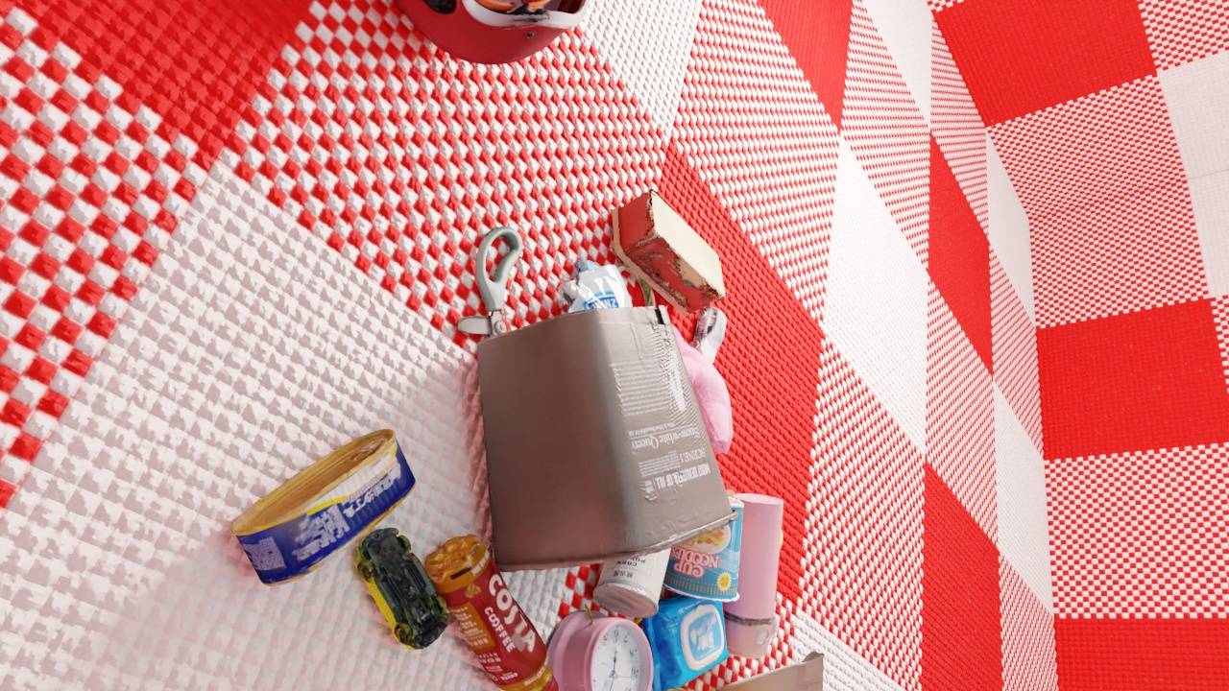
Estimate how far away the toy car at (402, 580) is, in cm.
73.1
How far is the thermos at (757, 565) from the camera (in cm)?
112.2
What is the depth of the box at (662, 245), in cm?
112.1
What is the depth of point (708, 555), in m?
0.975
